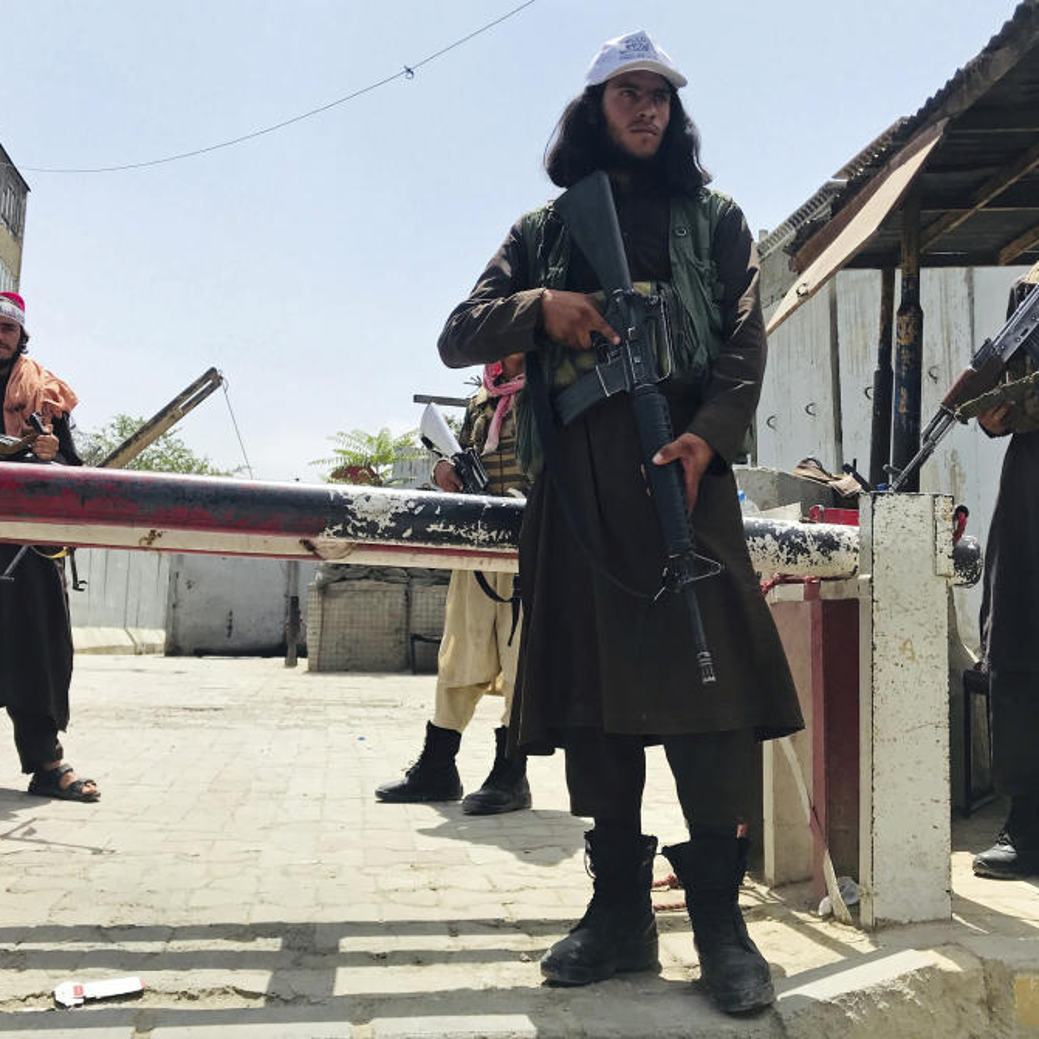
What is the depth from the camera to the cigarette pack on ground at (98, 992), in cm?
194.2
